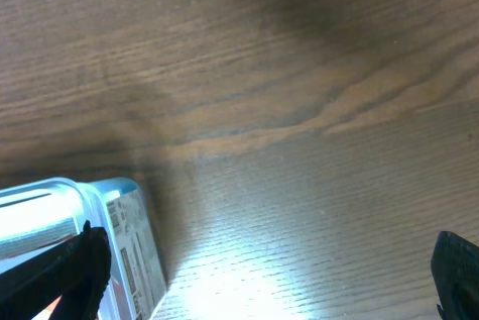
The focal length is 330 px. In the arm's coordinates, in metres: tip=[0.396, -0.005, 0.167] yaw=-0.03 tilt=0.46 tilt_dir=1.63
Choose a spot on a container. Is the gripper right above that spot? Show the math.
Container: pixel (14, 219)
Spot straight below the gripper: (280, 186)
Error right in the image ~ -0.177 m
Error up in the image ~ -0.018 m
Image right, in the arm's axes = (cos(yaw), sin(yaw)) = (cos(-0.03), sin(-0.03)) = (1.000, -0.030)
Image up, in the arm's axes = (-sin(yaw), cos(yaw)) = (0.030, 1.000)
Move = error right * image right + error up * image up = -0.177 * (1.000, -0.030) + (-0.018) * (0.030, 1.000) = (-0.178, -0.013) m
Target = tip + move = (0.396, -0.005) + (-0.178, -0.013) = (0.218, -0.018) m
Length of the move = sqrt((-0.178)**2 + (-0.013)**2) = 0.178 m
Lined up (within 0.02 m)? 0.178 >= 0.02, so no
